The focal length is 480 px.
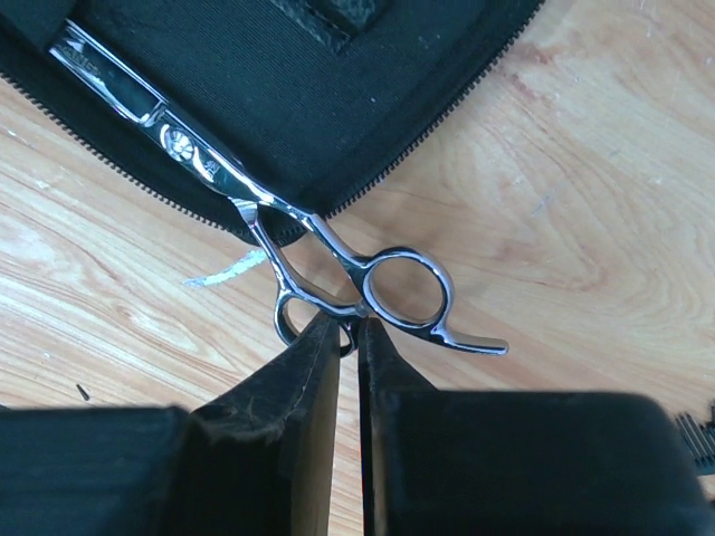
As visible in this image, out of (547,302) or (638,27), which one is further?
(547,302)

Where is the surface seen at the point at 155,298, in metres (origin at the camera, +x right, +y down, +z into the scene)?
(-0.067, 0.010, 0.161)

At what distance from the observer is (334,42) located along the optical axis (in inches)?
4.35

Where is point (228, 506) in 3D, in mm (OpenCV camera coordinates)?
(-12, 22, 45)

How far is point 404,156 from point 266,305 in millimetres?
67

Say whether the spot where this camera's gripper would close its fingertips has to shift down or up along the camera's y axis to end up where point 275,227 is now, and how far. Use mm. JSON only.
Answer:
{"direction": "up", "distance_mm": 29}

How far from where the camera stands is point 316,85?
116mm

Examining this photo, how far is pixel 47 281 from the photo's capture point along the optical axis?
16.3 cm

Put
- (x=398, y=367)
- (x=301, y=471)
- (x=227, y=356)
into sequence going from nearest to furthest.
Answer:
1. (x=301, y=471)
2. (x=398, y=367)
3. (x=227, y=356)

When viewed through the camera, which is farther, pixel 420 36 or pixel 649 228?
pixel 649 228

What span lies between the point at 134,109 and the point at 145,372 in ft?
0.326

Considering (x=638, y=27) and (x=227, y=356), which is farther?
(x=227, y=356)

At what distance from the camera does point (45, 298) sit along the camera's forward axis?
0.546 ft

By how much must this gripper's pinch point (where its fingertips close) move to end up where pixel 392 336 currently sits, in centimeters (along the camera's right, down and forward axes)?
(1.4, 0.5, 0.8)

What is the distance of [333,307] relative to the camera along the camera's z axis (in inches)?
5.46

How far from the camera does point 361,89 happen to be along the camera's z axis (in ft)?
0.379

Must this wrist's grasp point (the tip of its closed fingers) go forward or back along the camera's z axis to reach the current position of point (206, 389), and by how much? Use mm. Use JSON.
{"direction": "forward", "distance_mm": 29}

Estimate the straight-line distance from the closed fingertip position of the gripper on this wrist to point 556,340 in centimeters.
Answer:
6.7

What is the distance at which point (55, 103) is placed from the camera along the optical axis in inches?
4.72

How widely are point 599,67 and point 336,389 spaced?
98 mm

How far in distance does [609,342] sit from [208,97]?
0.138 meters

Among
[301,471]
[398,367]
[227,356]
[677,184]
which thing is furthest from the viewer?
[227,356]

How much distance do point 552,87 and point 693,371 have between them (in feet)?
0.344

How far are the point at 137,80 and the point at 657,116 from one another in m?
0.129

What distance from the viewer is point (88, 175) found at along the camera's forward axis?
14.3 cm

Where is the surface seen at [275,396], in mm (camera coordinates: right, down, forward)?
(-14, 22, 82)

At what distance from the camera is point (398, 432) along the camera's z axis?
3.3cm
